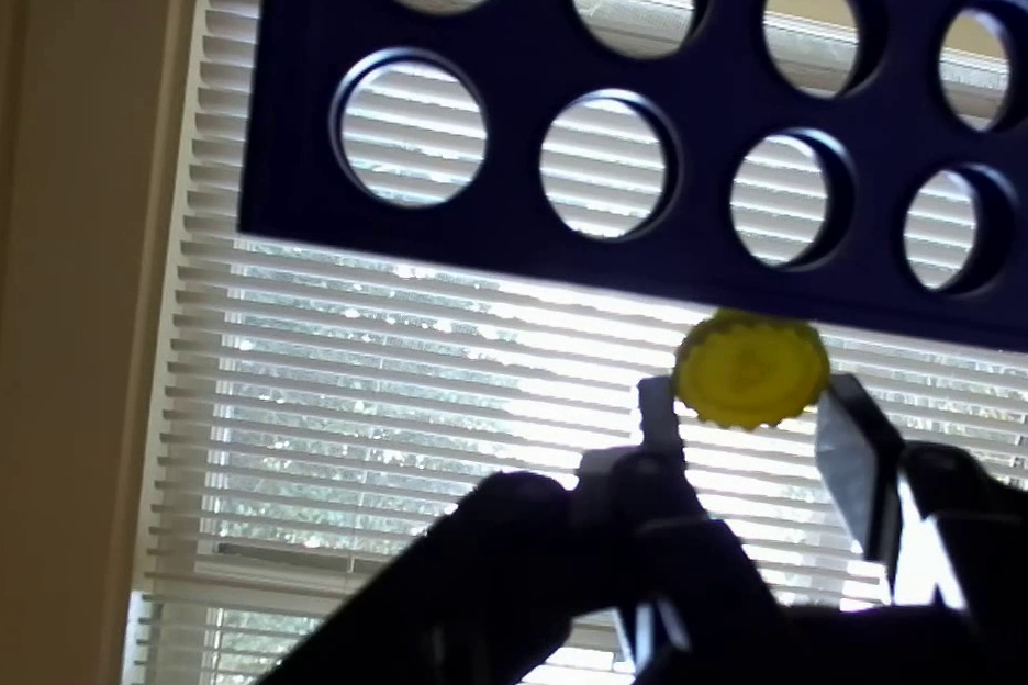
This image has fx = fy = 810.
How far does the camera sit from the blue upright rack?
Around 0.147 m
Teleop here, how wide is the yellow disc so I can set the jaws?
Around 0.031 m
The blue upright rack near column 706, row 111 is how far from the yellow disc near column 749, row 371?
Around 0.052 m
